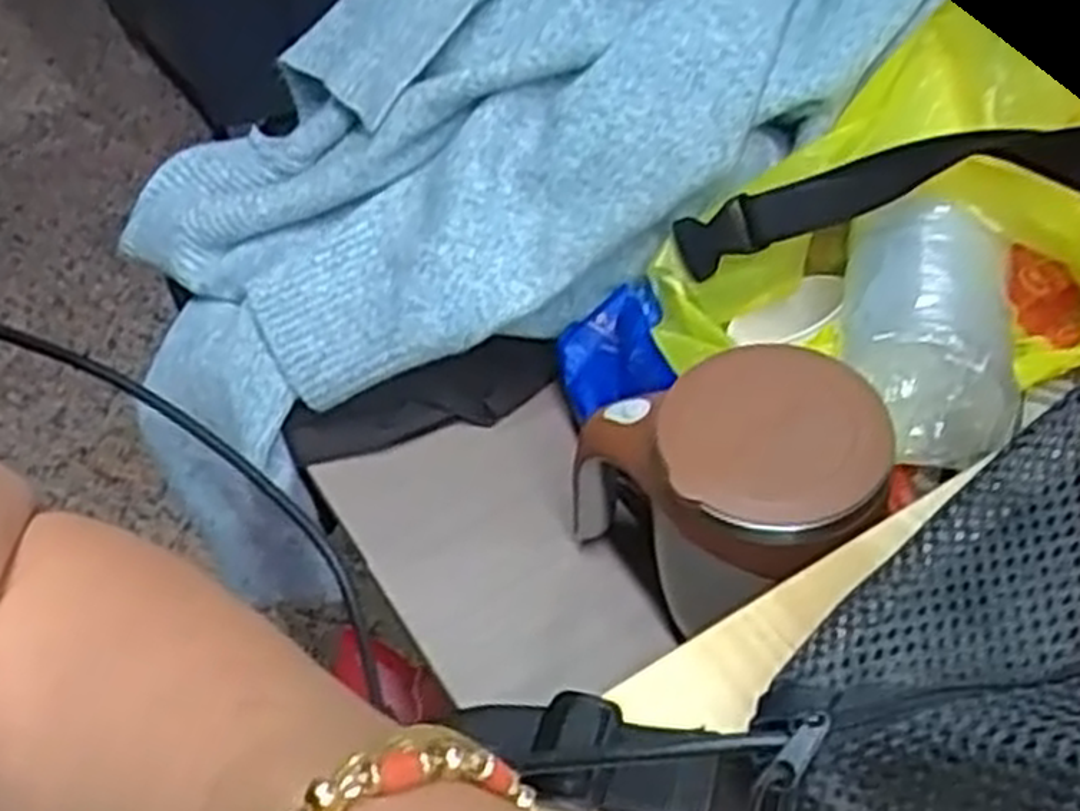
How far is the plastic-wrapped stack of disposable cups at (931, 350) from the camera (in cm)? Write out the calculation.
Edge pixels: (910, 197), (938, 468)
Actual size ~ 11.6 cm
Size in pixels = sqrt((938 - 910)**2 + (468 - 197)**2) = 272 px
Focal length ~ 1140 px
Distance from the camera = focal length * actual size / size in pixels = 1140 * 11.6 / 272 = 48.6 cm
